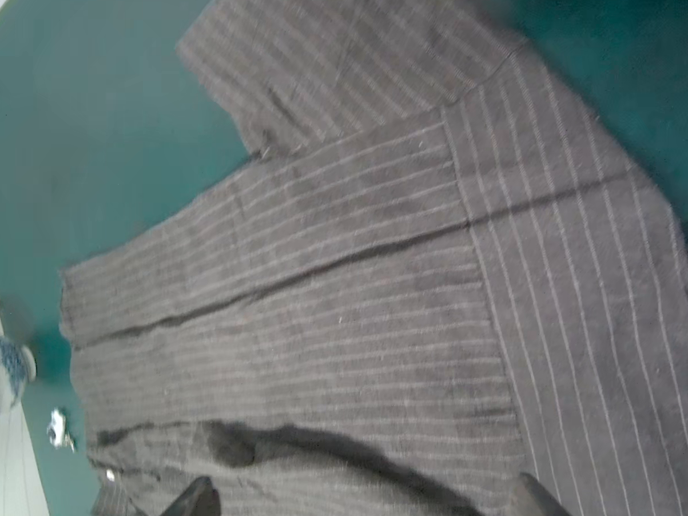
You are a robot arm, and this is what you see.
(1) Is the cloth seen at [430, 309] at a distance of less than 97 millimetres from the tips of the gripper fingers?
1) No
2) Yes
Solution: 1)
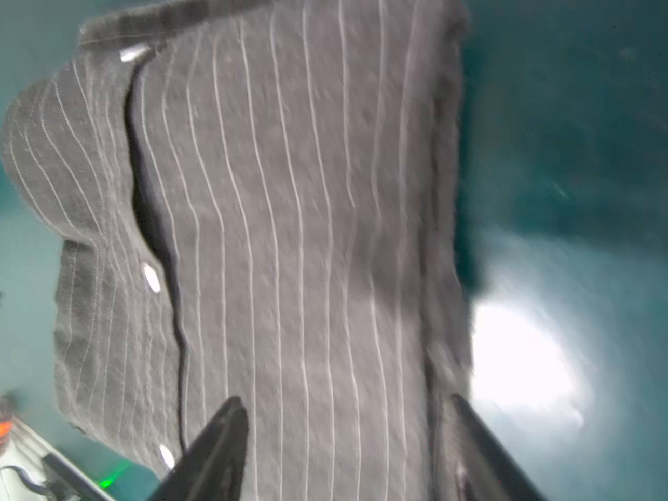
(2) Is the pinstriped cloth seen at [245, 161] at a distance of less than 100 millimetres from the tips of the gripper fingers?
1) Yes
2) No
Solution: 1)
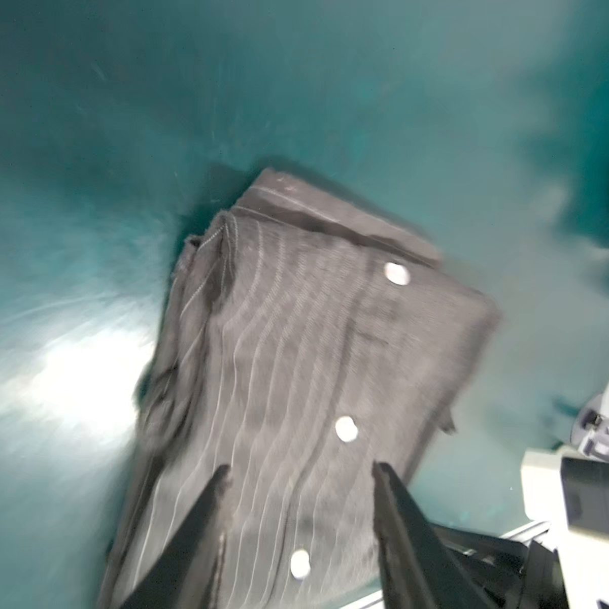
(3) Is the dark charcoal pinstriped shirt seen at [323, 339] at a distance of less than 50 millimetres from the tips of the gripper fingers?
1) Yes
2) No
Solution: 2)
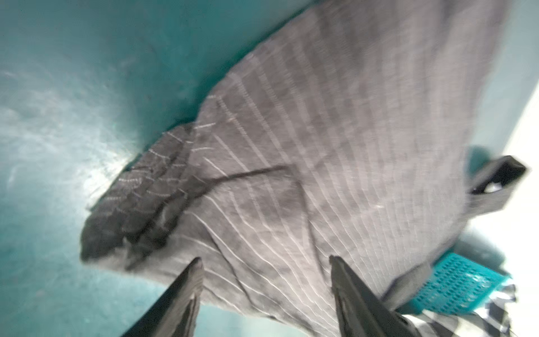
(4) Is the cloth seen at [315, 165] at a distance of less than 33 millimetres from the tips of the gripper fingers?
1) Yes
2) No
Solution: 2)
